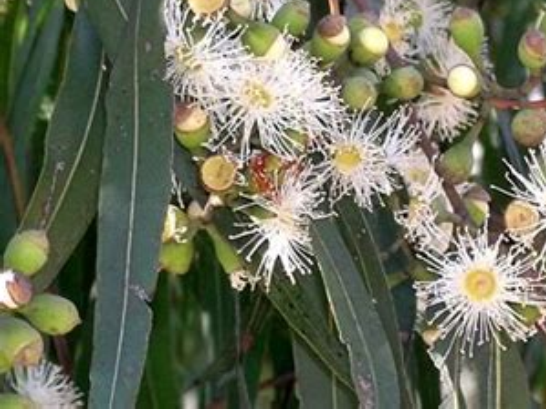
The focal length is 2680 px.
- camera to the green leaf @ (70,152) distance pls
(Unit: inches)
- ~20.5 inches
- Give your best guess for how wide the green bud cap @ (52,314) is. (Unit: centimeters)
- ~0.7 centimeters
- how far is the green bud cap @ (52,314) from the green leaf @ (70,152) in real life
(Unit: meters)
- ~0.041 meters
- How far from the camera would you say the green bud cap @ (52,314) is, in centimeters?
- ~49.3 centimeters
